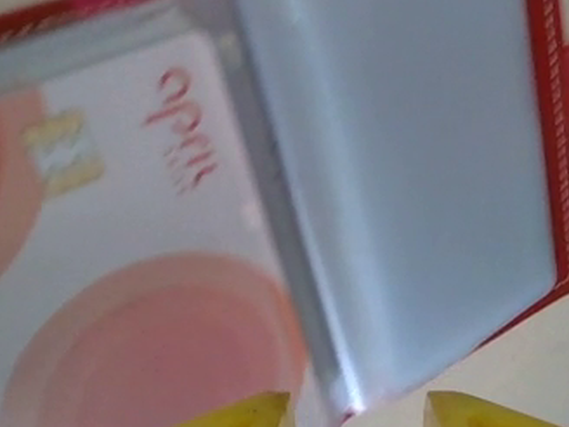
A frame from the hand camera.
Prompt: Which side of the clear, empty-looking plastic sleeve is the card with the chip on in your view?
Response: The card is to the left of the empty-looking sleeve.

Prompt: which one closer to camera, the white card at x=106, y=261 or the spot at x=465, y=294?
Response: the white card at x=106, y=261

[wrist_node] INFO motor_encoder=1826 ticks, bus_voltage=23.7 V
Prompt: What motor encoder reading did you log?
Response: 1826 ticks

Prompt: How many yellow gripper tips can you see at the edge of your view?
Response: Two

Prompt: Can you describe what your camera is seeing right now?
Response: A blurry close-up of an open red-edged holder with clear plastic sleeves, with a white and pink chip card on the left and yellow gripper tips at the bottom edge.

